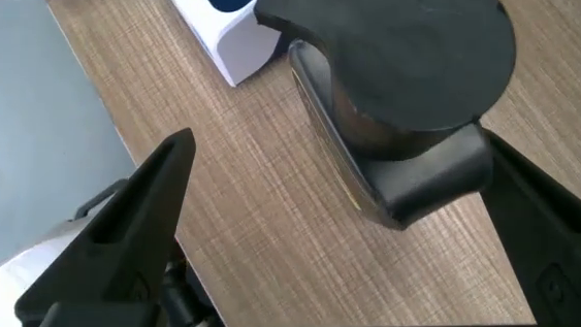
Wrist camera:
How far does the spot at pixel 157,107 lie from the point of view of this shot?

around 7.9 in

How far does the spot at pixel 144,229 lie from the point of view of this shot?

around 3.2 in

How far does the spot at pixel 550,63 lie from the point of view of this shot?

around 7.0 in

How far does the spot at pixel 352,318 lie from the point of view of this shot?

around 6.8 in

How far does the spot at pixel 577,315 lie from the point of view of this shot?

around 2.7 in

How far does the spot at pixel 372,176 lie from the point of view of this shot?

around 3.2 in

